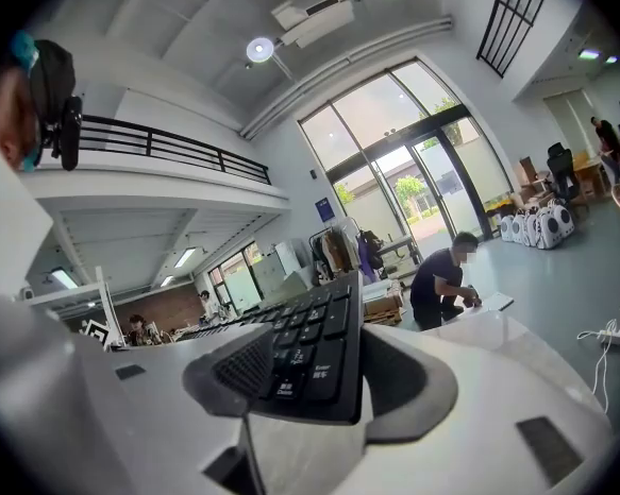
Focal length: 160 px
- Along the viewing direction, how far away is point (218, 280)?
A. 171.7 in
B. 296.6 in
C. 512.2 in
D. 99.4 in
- A.
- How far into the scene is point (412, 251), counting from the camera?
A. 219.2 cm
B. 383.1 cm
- A.
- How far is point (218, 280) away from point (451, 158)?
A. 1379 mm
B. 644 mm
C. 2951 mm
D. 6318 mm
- D.
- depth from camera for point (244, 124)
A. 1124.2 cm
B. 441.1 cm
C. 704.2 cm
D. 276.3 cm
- D.
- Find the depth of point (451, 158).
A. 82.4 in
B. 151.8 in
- A.
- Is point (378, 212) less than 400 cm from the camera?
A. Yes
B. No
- A.
